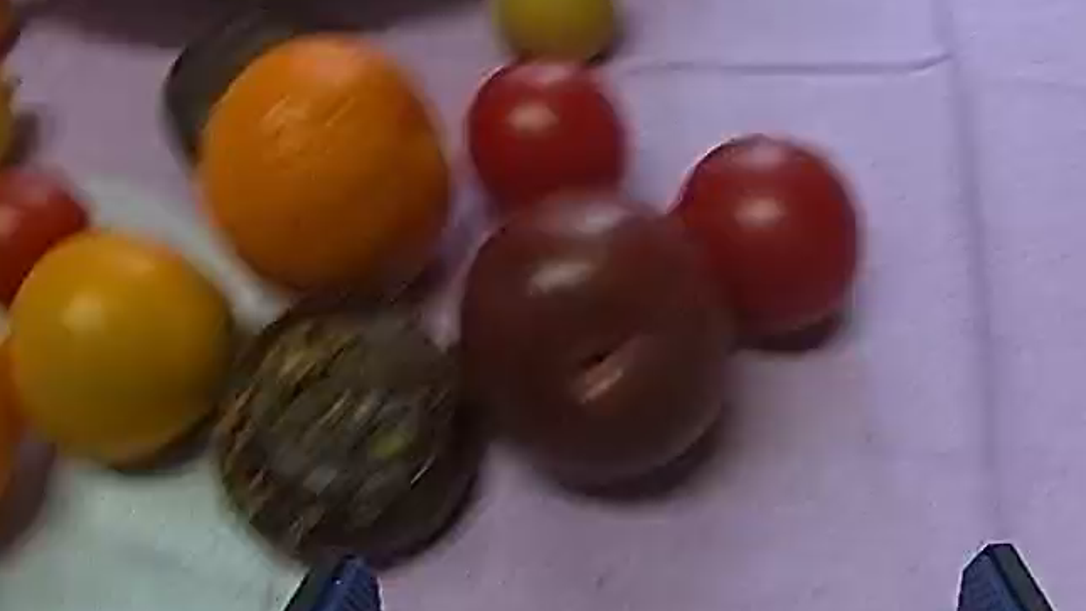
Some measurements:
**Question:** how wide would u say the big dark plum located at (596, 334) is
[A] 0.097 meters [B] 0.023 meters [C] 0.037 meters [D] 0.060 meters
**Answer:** C

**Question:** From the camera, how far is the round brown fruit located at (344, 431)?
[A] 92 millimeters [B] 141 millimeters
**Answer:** B

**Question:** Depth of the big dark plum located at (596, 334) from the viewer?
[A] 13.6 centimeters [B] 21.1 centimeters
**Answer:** A

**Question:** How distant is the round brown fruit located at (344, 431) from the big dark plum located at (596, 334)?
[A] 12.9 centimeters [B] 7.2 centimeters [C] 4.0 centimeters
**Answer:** C

